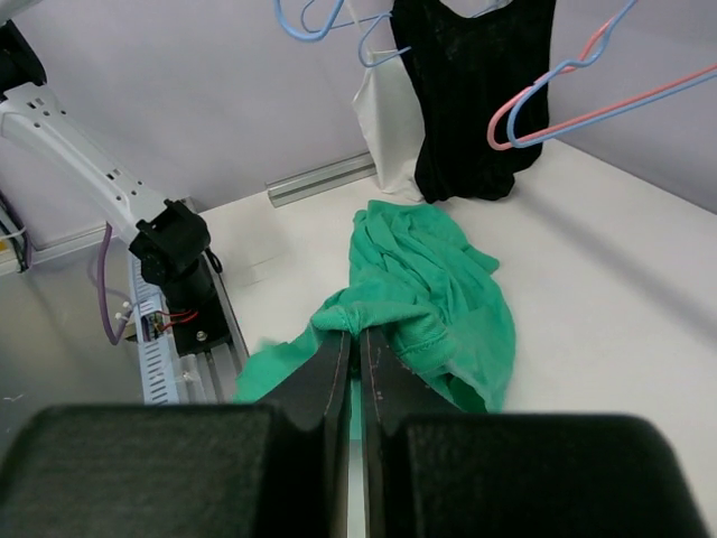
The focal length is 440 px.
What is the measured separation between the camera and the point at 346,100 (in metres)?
0.868

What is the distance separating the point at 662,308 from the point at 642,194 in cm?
26.3

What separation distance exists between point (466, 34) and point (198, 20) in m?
0.420

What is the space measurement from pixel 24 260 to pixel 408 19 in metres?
0.732

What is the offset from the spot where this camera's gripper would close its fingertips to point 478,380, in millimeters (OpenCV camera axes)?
(119, 86, 280)

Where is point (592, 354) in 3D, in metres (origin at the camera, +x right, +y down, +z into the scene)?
(0.265, 0.091, 0.496)

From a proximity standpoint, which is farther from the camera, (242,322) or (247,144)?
(247,144)

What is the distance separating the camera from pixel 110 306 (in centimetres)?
64.9

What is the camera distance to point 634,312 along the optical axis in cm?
53.4

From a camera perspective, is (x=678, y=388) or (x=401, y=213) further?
(x=401, y=213)

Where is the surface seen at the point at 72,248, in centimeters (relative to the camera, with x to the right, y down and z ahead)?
(-51.5, -4.8, 77.5)

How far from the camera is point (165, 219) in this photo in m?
0.528

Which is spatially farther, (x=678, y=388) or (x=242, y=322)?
(x=242, y=322)

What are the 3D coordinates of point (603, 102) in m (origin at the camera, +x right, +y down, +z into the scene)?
(0.446, -0.316, 0.794)

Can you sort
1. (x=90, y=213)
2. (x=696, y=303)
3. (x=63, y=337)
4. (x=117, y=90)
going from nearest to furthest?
(x=696, y=303), (x=63, y=337), (x=117, y=90), (x=90, y=213)

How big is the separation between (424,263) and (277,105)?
0.457m

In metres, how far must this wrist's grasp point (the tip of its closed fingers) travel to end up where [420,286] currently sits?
0.409

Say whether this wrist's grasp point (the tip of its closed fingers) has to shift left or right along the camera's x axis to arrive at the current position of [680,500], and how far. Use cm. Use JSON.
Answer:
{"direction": "right", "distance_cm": 2.4}

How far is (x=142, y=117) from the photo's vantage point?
0.735 meters

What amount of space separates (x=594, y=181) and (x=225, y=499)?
2.802 feet

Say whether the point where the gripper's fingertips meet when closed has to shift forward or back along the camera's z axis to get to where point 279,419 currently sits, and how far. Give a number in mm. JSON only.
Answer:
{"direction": "back", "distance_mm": 110}

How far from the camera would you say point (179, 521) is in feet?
0.097

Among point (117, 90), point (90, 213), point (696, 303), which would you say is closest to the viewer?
point (696, 303)

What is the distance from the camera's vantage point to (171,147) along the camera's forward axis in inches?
30.88

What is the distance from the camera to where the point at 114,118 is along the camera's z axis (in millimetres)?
716

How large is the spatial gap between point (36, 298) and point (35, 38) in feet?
1.253

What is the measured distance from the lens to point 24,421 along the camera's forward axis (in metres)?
0.512
